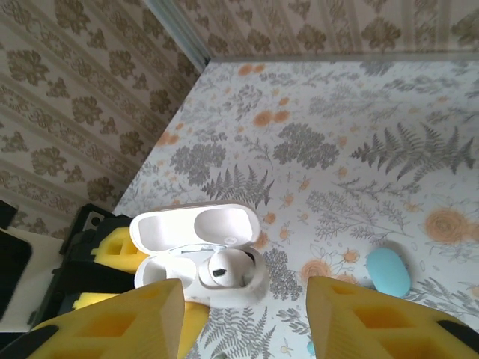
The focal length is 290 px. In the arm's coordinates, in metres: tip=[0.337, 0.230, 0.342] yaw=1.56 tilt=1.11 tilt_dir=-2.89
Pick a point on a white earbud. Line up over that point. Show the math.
White earbud: at (228, 268)
Spot straight below the gripper: (378, 350)
Offset right in the picture: about -0.015 m
Offset up in the picture: about 0.014 m
Picture right, in the arm's axes = (cos(yaw), sin(yaw)) = (cos(1.56), sin(1.56)) = (0.011, 1.000)
Picture up, in the arm's axes = (-sin(yaw), cos(yaw)) = (-1.000, 0.011)
Move = offset right * picture right + offset up * picture up = -0.015 * (0.011, 1.000) + 0.014 * (-1.000, 0.011) = (-0.014, -0.015) m
New position = tip + move = (0.337, 0.230) + (-0.014, -0.015) = (0.323, 0.215) m
Distance to move = sqrt((-0.014)^2 + (-0.015)^2) = 0.021 m
Lined up before the move (within 0.02 m)? 0.021 >= 0.02, so no
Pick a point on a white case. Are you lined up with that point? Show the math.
White case: at (180, 235)
Spot straight below the gripper: (378, 350)
Offset right in the picture: about -0.035 m
Offset up in the picture: about 0.030 m
Picture right, in the arm's axes = (cos(yaw), sin(yaw)) = (cos(1.56), sin(1.56)) = (0.011, 1.000)
Picture up, in the arm's axes = (-sin(yaw), cos(yaw)) = (-1.000, 0.011)
Move = offset right * picture right + offset up * picture up = -0.035 * (0.011, 1.000) + 0.030 * (-1.000, 0.011) = (-0.030, -0.035) m
New position = tip + move = (0.337, 0.230) + (-0.030, -0.035) = (0.307, 0.195) m
Distance to move = sqrt((-0.030)^2 + (-0.035)^2) = 0.046 m
Lined up (within 0.02 m)? 0.046 >= 0.02, so no
